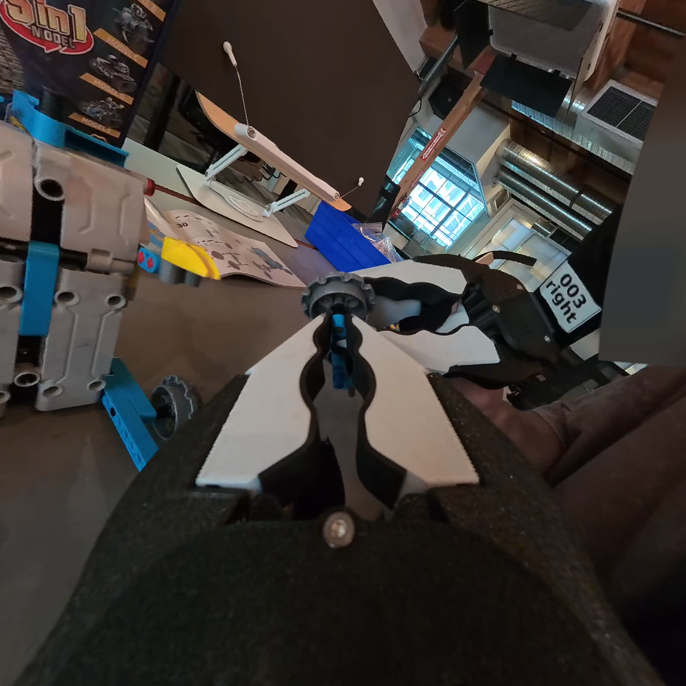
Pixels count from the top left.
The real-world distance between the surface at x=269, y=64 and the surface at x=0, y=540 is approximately fifty-five centimetres.
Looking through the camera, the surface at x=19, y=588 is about ten centimetres away.
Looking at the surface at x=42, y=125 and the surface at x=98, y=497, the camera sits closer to the surface at x=42, y=125.
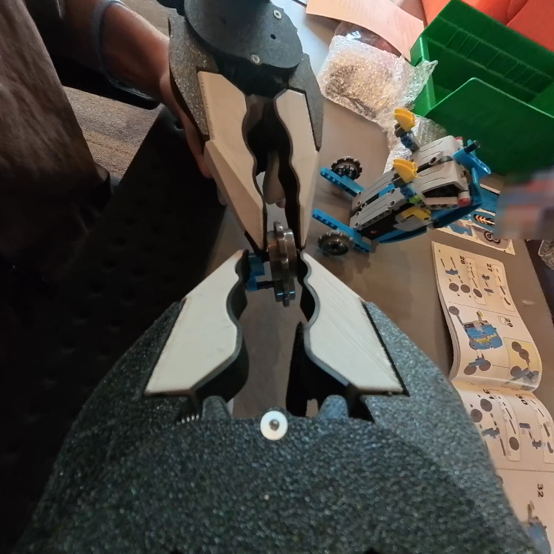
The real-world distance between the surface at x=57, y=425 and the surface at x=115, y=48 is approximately thirty-one centimetres.
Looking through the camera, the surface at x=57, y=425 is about fifteen centimetres away.
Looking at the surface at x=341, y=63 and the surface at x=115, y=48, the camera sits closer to the surface at x=115, y=48.
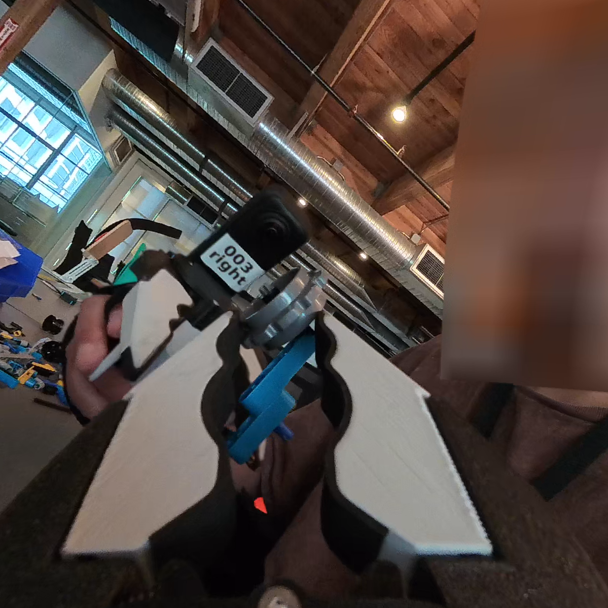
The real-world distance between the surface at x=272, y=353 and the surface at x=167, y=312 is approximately sixteen centimetres.
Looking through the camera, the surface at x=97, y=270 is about two hundred twenty-one centimetres away.
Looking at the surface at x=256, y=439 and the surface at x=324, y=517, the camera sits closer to the surface at x=324, y=517.
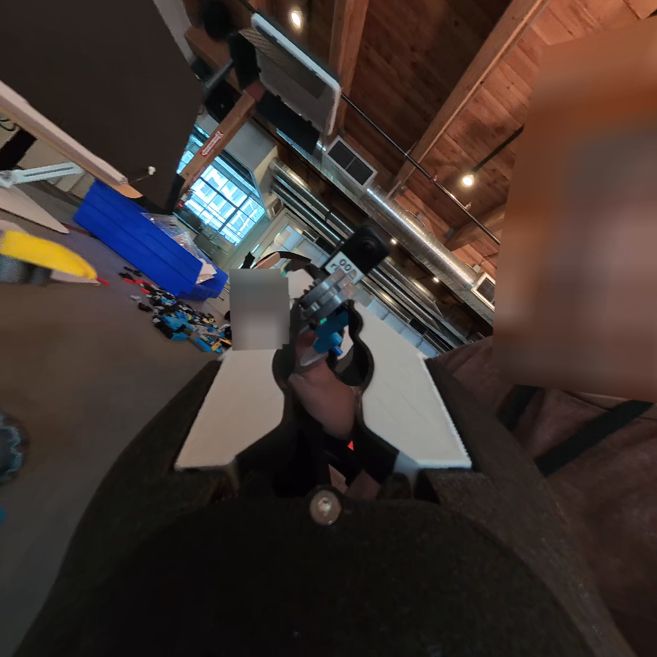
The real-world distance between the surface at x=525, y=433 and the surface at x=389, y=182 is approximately four hundred fifty-nine centimetres.
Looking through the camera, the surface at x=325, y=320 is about seventeen centimetres away.
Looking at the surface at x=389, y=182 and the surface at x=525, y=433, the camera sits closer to the surface at x=525, y=433.
